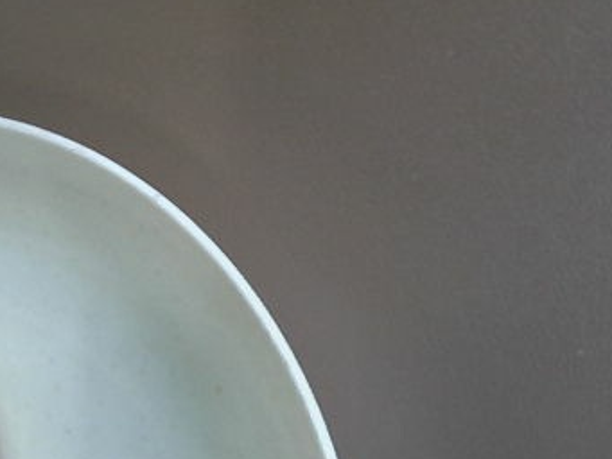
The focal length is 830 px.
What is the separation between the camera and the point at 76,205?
18.3 cm

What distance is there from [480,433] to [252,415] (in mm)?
46

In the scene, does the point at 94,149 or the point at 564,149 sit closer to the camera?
the point at 564,149

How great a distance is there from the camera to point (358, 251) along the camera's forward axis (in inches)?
6.98

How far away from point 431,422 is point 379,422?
11mm

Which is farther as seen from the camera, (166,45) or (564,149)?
(166,45)

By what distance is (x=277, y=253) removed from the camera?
0.182 m

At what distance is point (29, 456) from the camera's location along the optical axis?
189mm

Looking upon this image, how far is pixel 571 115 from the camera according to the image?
167 millimetres

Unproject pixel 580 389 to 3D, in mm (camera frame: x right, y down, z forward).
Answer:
(54, 31, 167)

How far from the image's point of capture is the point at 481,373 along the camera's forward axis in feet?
0.562

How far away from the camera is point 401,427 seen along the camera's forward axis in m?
0.175

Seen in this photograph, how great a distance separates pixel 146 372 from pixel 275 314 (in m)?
0.031

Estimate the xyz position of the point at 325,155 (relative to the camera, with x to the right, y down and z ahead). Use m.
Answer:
(0.004, -0.016, 0.179)

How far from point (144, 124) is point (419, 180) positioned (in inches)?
2.54

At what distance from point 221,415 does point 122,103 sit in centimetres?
7.4

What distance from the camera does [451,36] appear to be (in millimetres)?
172

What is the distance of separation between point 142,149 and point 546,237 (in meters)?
0.091

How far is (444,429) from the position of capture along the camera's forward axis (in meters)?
0.173

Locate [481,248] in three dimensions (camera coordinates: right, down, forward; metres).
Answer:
(0.036, 0.004, 0.171)
